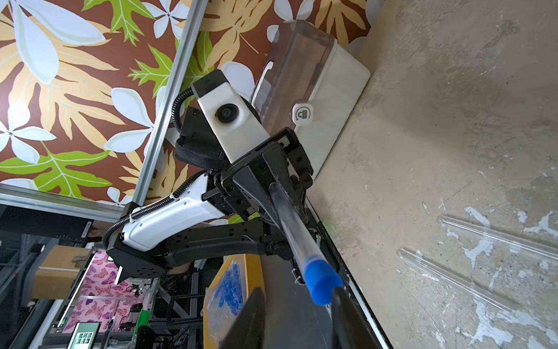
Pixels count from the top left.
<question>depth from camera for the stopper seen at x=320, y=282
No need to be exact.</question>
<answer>11 cm</answer>
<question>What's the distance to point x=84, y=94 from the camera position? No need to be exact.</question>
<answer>56 cm</answer>
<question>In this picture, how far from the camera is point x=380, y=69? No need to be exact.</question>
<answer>53 cm</answer>
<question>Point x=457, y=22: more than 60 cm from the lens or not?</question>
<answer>no</answer>
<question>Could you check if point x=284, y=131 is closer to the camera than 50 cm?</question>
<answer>yes</answer>
